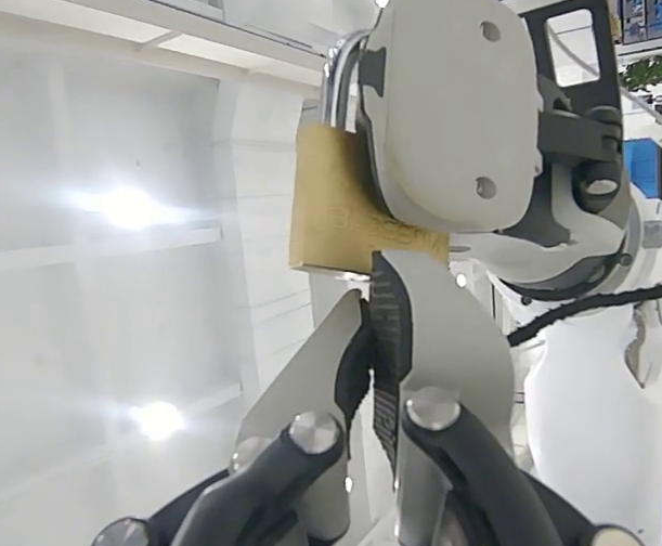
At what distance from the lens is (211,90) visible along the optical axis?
3.725 meters

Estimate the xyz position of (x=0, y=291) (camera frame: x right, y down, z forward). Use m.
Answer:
(-1.727, 0.092, 2.709)

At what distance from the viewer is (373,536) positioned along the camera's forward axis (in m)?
5.007

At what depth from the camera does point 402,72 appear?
0.130 m

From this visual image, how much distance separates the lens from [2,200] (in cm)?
272.5

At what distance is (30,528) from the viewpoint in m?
2.807

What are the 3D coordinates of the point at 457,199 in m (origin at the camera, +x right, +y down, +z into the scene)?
(0.033, -0.019, 0.130)

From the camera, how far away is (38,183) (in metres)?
2.868

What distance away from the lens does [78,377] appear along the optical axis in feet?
9.950

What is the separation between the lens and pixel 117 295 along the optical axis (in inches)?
126.36

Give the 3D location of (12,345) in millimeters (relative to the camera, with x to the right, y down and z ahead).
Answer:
(-1705, 380, 2772)

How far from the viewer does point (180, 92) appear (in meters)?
3.606
